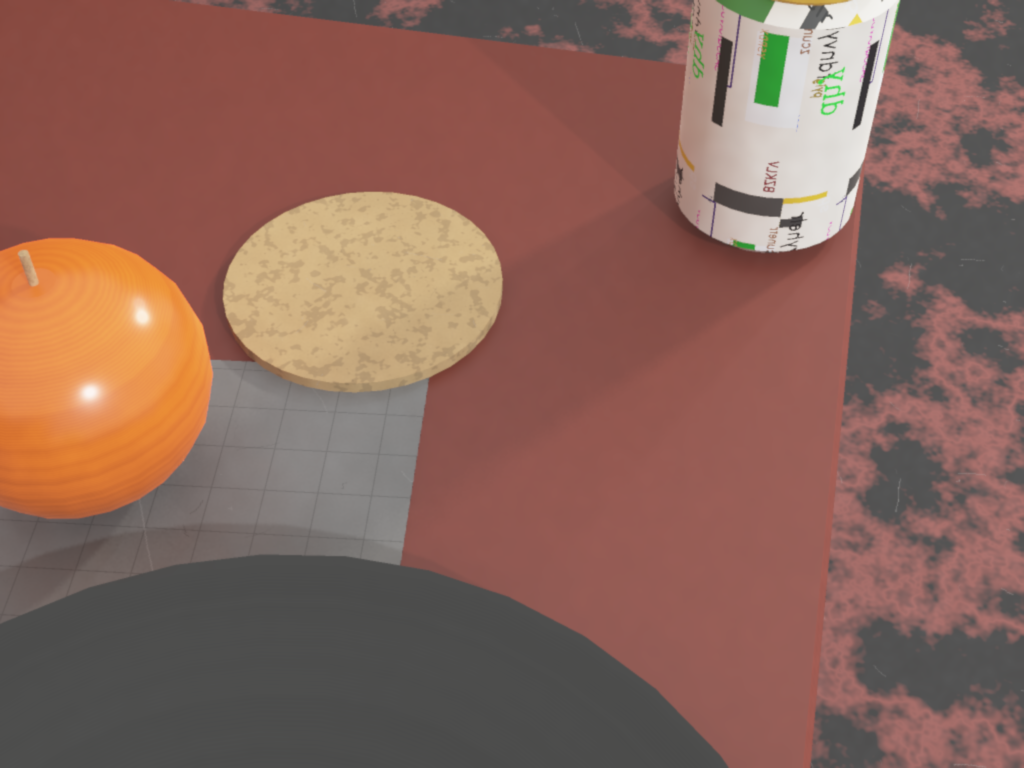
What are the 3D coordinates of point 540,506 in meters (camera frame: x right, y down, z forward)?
(0.008, 0.035, 0.394)

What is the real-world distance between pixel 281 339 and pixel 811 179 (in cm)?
17.4

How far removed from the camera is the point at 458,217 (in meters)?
0.47

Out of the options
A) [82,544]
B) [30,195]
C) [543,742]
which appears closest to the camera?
[543,742]

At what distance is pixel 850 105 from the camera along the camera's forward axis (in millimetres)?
420

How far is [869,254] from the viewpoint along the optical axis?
147.1cm

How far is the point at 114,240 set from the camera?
47.2 cm

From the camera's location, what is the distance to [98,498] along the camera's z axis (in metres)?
0.36

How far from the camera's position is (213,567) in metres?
0.35

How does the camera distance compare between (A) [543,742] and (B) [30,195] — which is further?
(B) [30,195]

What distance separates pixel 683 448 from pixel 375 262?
0.12 m

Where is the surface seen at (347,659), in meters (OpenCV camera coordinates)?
(-0.041, 0.068, 0.343)

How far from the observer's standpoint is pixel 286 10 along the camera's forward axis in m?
1.80

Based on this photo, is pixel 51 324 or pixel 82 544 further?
pixel 82 544

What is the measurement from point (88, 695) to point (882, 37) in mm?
287

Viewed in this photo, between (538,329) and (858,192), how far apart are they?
132mm

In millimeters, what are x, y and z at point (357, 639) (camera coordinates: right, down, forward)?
(-38, 64, 345)

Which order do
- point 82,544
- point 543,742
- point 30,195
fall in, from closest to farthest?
point 543,742 → point 82,544 → point 30,195

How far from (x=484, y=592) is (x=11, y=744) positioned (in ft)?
0.39

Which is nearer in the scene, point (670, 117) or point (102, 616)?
point (102, 616)

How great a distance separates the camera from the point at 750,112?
42.0 centimetres

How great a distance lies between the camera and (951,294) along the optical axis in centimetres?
142.9

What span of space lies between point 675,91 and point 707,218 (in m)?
0.09
